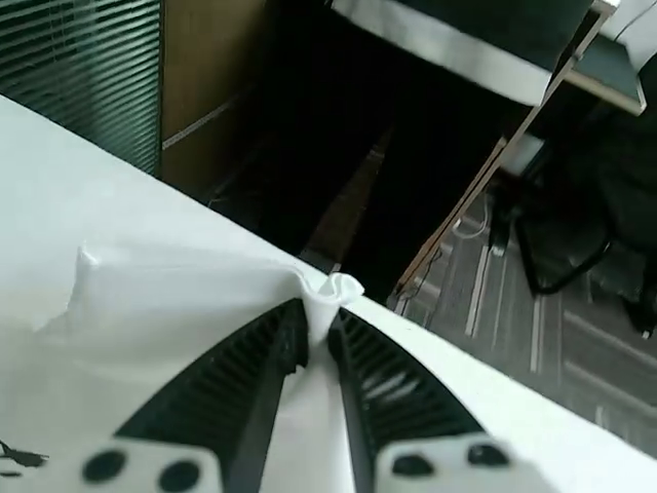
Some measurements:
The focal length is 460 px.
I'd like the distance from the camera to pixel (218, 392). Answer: 9.5 centimeters
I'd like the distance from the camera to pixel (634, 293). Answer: 180.0 centimeters
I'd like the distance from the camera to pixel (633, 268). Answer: 181.6 centimeters
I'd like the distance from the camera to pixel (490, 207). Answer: 192.5 centimeters
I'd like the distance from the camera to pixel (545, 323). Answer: 157.0 centimeters
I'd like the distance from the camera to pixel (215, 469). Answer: 7.2 centimeters
